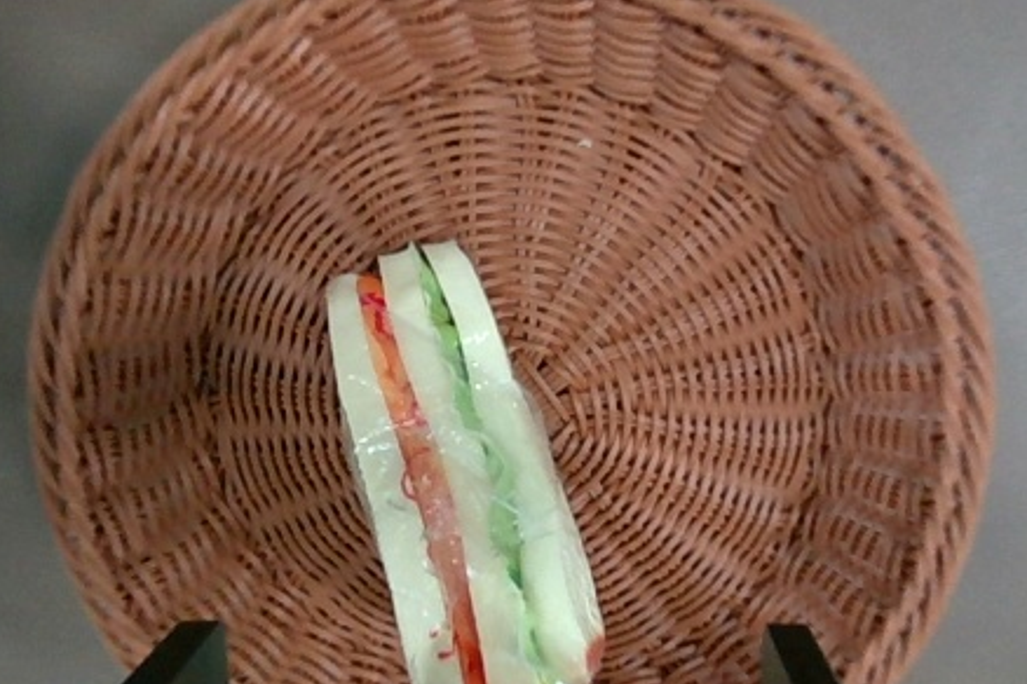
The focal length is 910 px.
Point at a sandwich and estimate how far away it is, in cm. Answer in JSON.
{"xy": [467, 488], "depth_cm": 24.2}
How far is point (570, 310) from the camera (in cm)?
30.6
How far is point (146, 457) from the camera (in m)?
0.30
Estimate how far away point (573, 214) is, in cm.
29.9
